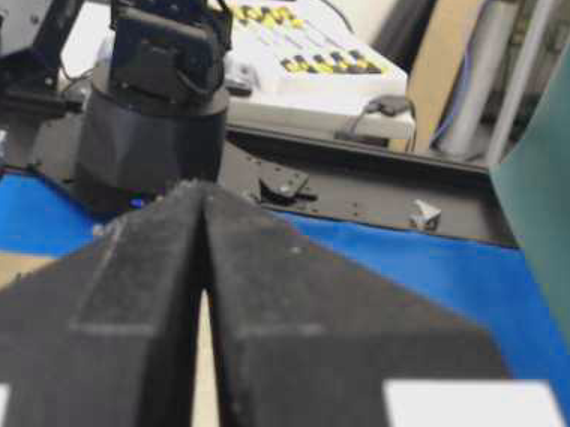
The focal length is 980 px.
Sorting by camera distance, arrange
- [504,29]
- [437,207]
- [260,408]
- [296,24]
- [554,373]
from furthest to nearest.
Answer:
[504,29] → [296,24] → [437,207] → [554,373] → [260,408]

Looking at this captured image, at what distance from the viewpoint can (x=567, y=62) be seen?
2.957ft

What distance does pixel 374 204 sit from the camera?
0.901m

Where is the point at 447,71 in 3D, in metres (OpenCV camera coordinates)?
(0.416, -0.366, 2.533)

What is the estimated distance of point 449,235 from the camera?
2.881 feet

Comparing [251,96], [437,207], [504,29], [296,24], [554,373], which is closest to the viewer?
[554,373]

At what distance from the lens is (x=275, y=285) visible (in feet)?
0.302

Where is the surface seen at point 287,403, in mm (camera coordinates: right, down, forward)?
(0, 14, 71)

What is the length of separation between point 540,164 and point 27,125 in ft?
1.551

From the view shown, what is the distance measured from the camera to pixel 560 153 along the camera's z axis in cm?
87.5

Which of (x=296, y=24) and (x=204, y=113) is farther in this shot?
(x=296, y=24)

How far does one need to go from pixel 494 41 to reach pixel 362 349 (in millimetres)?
2551

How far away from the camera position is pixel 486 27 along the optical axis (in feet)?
8.266

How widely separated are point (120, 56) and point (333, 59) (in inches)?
21.78

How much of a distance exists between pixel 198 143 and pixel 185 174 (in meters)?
0.029

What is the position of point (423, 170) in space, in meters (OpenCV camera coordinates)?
(0.135, -0.043, 0.968)

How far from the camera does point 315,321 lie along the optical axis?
0.264 feet

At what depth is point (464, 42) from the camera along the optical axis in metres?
2.508

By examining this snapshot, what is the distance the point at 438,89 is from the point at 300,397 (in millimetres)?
2533

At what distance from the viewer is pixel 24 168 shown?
32.34 inches

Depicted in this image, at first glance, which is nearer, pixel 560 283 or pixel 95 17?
pixel 560 283

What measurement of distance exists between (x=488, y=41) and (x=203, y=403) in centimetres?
222.2
